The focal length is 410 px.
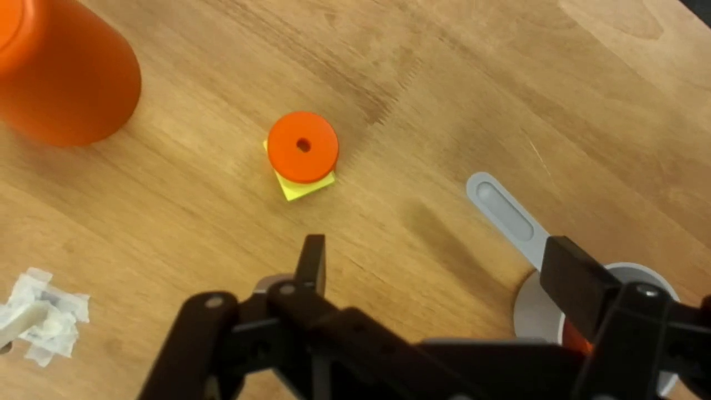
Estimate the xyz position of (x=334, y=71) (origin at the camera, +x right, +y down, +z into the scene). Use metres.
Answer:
(-0.014, -0.084, 0.262)

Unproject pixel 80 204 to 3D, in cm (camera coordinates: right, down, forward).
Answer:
(-15.7, 0.1, 23.2)

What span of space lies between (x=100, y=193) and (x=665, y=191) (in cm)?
38.8

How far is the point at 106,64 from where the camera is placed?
202 millimetres

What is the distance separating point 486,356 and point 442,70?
225mm

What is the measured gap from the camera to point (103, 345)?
232 mm

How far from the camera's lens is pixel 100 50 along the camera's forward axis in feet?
0.65

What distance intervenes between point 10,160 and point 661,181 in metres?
0.43

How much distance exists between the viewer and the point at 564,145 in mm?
294

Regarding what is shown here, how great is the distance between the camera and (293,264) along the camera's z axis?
0.834 ft

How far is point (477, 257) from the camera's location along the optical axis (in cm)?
27.9

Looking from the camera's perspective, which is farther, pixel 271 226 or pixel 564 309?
pixel 271 226

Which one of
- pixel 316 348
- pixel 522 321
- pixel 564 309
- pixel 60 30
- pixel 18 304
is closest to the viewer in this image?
pixel 316 348

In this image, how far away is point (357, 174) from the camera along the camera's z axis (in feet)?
0.86

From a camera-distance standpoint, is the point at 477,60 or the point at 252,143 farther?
the point at 477,60

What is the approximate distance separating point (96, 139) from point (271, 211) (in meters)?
0.10

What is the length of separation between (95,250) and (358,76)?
0.618 ft

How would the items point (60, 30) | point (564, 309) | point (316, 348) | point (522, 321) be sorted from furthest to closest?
point (522, 321) > point (60, 30) > point (564, 309) > point (316, 348)

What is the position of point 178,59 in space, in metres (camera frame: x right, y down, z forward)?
(-0.107, -0.085, 0.243)

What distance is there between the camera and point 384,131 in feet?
0.88

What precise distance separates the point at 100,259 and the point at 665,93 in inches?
16.01

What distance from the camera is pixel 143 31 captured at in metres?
0.24

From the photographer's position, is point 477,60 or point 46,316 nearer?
point 46,316
